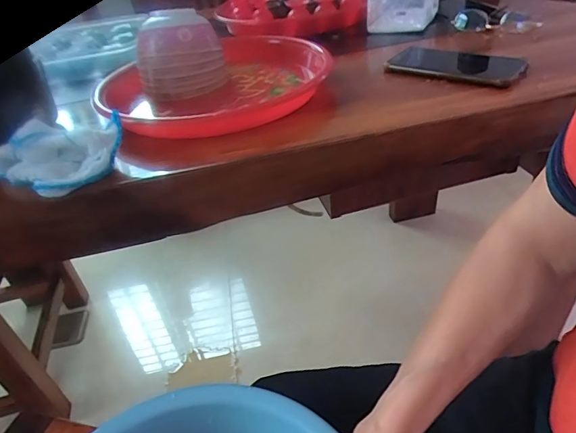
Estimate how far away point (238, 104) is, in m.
0.482
